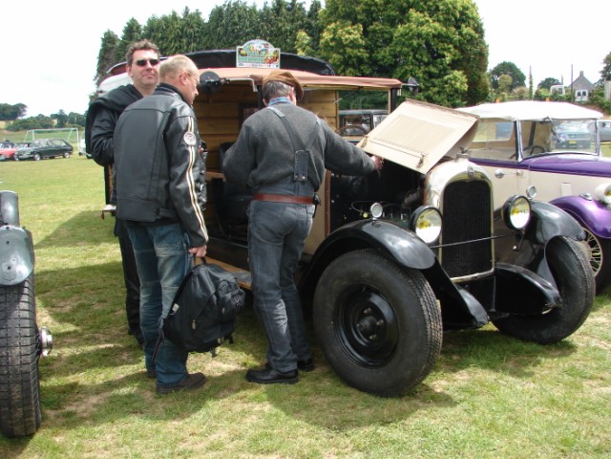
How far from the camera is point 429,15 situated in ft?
91.2

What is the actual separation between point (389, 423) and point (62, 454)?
1.63m

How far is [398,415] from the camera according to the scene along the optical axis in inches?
119

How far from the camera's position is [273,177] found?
3.29 m

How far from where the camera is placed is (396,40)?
27.4 m

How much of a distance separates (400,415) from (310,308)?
57.5 inches

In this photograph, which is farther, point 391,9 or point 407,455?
point 391,9

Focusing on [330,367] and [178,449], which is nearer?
[178,449]

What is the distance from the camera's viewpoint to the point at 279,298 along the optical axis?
344cm

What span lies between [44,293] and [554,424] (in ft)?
15.2

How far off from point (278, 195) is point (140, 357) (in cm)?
159

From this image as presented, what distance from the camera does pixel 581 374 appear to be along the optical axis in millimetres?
3578

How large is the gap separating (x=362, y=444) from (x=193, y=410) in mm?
978

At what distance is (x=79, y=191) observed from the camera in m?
14.6

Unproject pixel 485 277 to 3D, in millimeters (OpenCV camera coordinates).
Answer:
(1231, 330, 3828)

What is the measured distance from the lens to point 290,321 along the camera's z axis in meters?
3.61

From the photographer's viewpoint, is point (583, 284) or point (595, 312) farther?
point (595, 312)

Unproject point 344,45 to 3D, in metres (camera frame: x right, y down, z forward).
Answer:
(1.96, -9.31, 28.33)

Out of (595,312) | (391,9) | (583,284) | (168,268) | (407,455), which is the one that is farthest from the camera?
(391,9)

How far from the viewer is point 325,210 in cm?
407

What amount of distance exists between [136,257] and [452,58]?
27143mm

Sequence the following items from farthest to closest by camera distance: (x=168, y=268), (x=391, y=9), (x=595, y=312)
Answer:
(x=391, y=9)
(x=595, y=312)
(x=168, y=268)

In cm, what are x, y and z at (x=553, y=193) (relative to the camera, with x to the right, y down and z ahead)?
(274, -40, 619)
